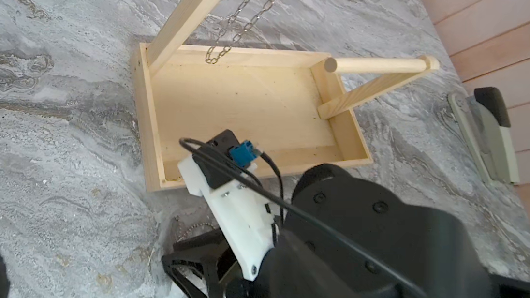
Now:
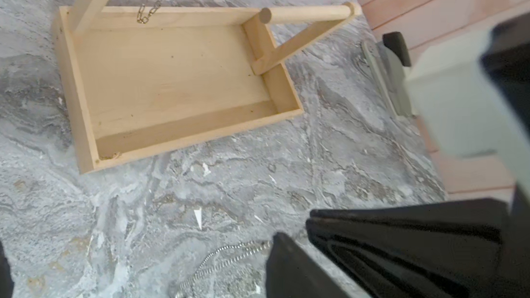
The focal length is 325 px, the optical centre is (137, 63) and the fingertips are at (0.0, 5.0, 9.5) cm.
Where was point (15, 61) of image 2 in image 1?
[99, 86]
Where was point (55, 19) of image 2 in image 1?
[134, 52]
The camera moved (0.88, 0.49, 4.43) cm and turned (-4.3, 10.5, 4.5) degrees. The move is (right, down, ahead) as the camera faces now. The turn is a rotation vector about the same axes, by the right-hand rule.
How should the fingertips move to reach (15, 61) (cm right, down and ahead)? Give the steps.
Same point in image 1: (99, 86)
Lens distortion: small
Without the rotation = (99, 86) rotated by (4.3, -10.5, -4.5) degrees = (38, 67)
Shift in x = 38 - 15 = 23 px
Pixels from centre = 38 - 137 = -99 px
Depth = (focal length × move right - pixels from centre × move ahead) / shift = (325 × 0.88 - (-99) × 4.43) / 23 = (286 - (-438.57)) / 23 = 724.57 / 23 = 31.5 cm
Right of the camera = (x - centre x) × depth / focal length = (15 - 137) × 31.5 / 325 = -11.8 cm
Down from the camera = (y - centre y) × depth / focal length = (61 - 63) × 31.5 / 325 = -0.2 cm
From the fingertips = (right, down, depth) - fingertips = (-11.8, -0.2, 31.5) - (0.0, 5.0, 9.5) = (-11.8, -5.2, 22.0) cm
Is that point where the fingertips would close? no
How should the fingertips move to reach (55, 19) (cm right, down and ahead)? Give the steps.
Same point in image 1: (134, 52)
Lens distortion: small
Without the rotation = (134, 52) rotated by (4.3, -10.5, -4.5) degrees = (72, 30)
Shift in x = 72 - 55 = 17 px
Pixels from centre = 72 - 137 = -65 px
Depth = (focal length × move right - pixels from centre × move ahead) / shift = (325 × 0.88 - (-65) × 4.43) / 17 = (286 - (-287.95)) / 17 = 573.95 / 17 = 33.8 cm
Right of the camera ≈ -8.5 cm
Down from the camera ≈ -4.3 cm
From the fingertips = (right, down, depth) - fingertips = (-8.5, -4.3, 33.8) - (0.0, 5.0, 9.5) = (-8.5, -9.3, 24.3) cm
Is that point where the fingertips would close? no
